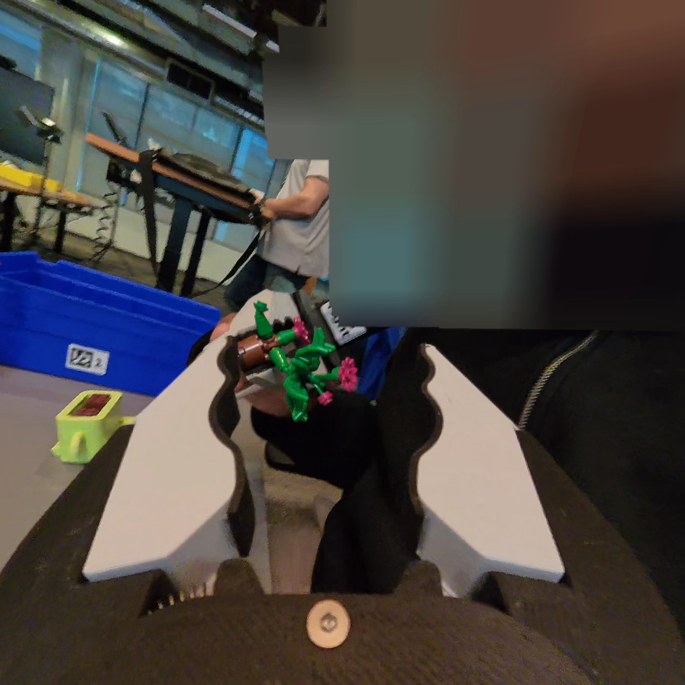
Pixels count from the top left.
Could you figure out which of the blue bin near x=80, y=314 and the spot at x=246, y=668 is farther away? The blue bin near x=80, y=314.
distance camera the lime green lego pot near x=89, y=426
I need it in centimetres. About 29.0 centimetres.
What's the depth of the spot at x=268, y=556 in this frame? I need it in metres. About 0.273 metres.
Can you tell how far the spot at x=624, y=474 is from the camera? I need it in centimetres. About 18.0 centimetres.
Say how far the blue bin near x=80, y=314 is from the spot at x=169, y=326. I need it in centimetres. About 9.2 centimetres.
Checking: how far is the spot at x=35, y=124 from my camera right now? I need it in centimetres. About 304.3 centimetres.
